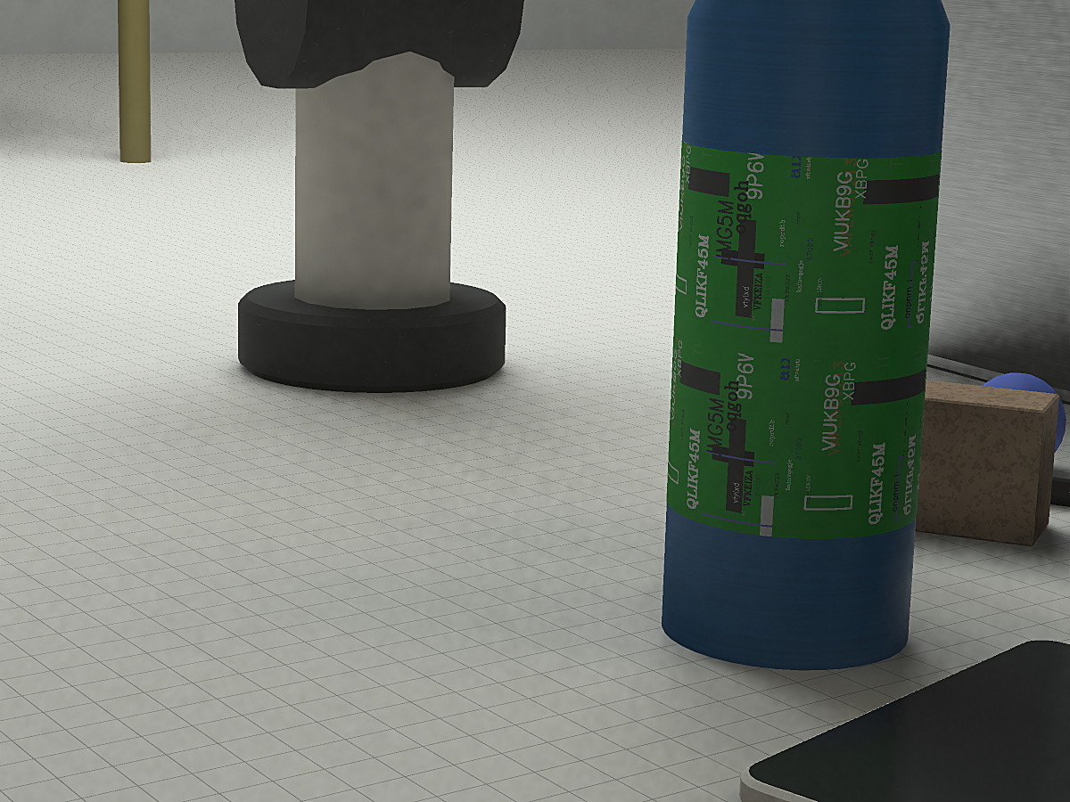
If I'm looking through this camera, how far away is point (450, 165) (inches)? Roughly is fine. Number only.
40
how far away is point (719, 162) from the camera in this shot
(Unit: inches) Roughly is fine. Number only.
24
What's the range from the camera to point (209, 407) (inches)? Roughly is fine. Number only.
37
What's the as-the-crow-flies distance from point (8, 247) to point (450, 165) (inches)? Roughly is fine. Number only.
19
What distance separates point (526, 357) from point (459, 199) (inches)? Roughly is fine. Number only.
26
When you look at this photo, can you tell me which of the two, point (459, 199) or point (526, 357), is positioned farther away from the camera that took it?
point (459, 199)
